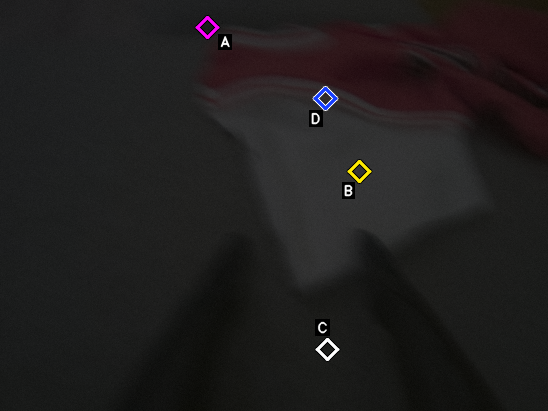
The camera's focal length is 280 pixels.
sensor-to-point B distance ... 13.4 cm.
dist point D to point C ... 12.7 cm.
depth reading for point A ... 42.3 cm.
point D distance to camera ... 15.6 cm.
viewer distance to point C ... 8.8 cm.
